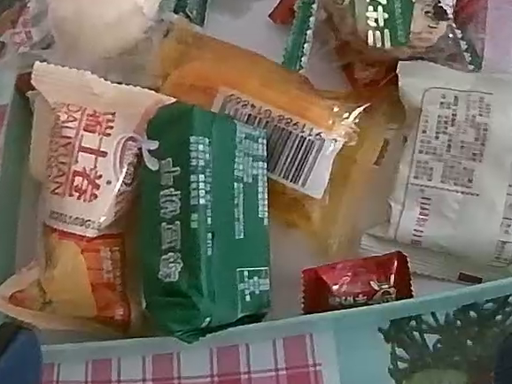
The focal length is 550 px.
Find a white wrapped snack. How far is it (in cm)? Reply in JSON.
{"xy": [467, 165], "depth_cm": 19.8}
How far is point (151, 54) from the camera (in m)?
0.224
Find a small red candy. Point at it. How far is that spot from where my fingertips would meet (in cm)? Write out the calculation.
Where the fingertips would meet: at (266, 318), depth ≈ 12.9 cm
Small red candy: at (356, 285), depth ≈ 19.1 cm
Forward = object depth - fingertip depth = 19.1 - 12.9 = 6.2 cm
Right of the fingertips ≈ 3.3 cm
Down from the fingertips ≈ 0.5 cm
Distance = sqrt(forward^2 + right^2 + down^2) = sqrt(6.2^2 + 3.3^2 + 0.5^2) = 7.0 cm
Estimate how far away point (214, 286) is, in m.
0.166
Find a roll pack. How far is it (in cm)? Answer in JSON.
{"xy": [86, 183], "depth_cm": 17.9}
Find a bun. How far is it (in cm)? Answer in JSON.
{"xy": [104, 2], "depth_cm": 21.6}
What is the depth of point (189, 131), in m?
0.172
